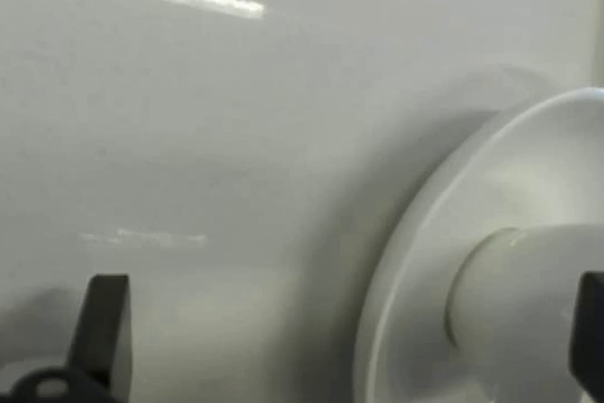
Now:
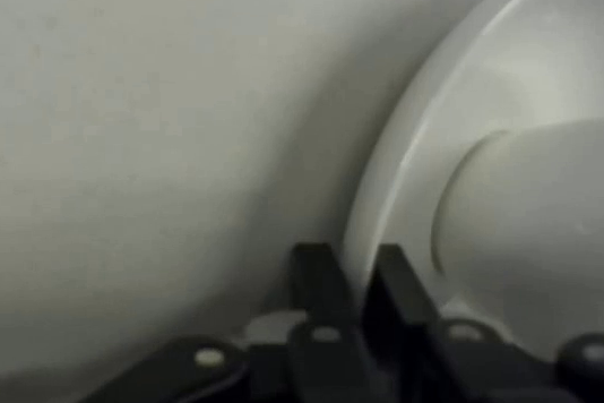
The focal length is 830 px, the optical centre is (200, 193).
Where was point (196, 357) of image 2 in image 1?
on the gripper
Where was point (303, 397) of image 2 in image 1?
on the gripper
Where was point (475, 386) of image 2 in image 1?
on the gripper
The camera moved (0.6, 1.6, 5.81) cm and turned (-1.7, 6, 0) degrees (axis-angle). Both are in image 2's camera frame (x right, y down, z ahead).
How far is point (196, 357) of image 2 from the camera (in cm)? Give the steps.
In image 1: it moves with the camera, so can't triangulate
Depth ~ 11.9 cm
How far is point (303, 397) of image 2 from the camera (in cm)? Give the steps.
In image 1: it moves with the camera, so can't triangulate
Depth ~ 10.5 cm
